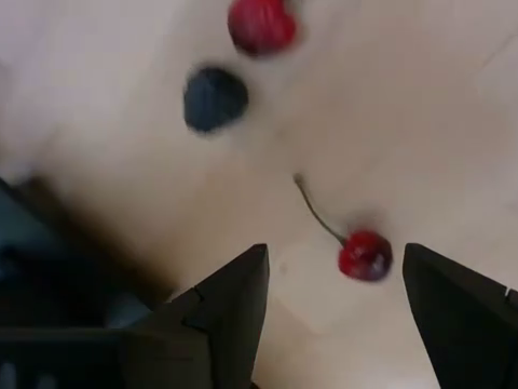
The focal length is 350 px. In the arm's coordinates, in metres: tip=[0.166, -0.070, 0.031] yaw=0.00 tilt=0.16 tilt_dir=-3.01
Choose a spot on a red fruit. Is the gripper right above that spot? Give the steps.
Red fruit: at (262, 26)
Going straight down, the gripper lands at: (336, 201)
Error right in the picture ~ -0.026 m
Error up in the picture ~ 0.070 m
Picture right, in the arm's axes = (cos(yaw), sin(yaw)) = (cos(0.00), sin(0.00)) = (1.000, 0.000)
Picture up, in the arm's axes = (-sin(yaw), cos(yaw)) = (0.000, 1.000)
Move = error right * picture right + error up * picture up = -0.026 * (1.000, 0.000) + 0.070 * (0.000, 1.000) = (-0.026, 0.070) m
New position = tip + move = (0.166, -0.070) + (-0.026, 0.070) = (0.140, 0.000) m
Distance to move = sqrt((-0.026)**2 + 0.070**2) = 0.075 m
Lined up (within 0.02 m)? 0.075 >= 0.02, so no
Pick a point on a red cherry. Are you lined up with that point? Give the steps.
Red cherry: at (365, 257)
Going straight down, the gripper lands at: (336, 201)
Error right in the picture ~ 0.014 m
Error up in the picture ~ -0.023 m
Picture right, in the arm's axes = (cos(yaw), sin(yaw)) = (cos(0.00), sin(0.00)) = (1.000, 0.000)
Picture up, in the arm's axes = (-sin(yaw), cos(yaw)) = (0.000, 1.000)
Move = error right * picture right + error up * picture up = 0.014 * (1.000, 0.000) + (-0.023) * (0.000, 1.000) = (0.014, -0.023) m
New position = tip + move = (0.166, -0.070) + (0.014, -0.023) = (0.180, -0.093) m
Distance to move = sqrt(0.014**2 + (-0.023)**2) = 0.027 m
Lined up (within 0.02 m)? 0.027 >= 0.02, so no
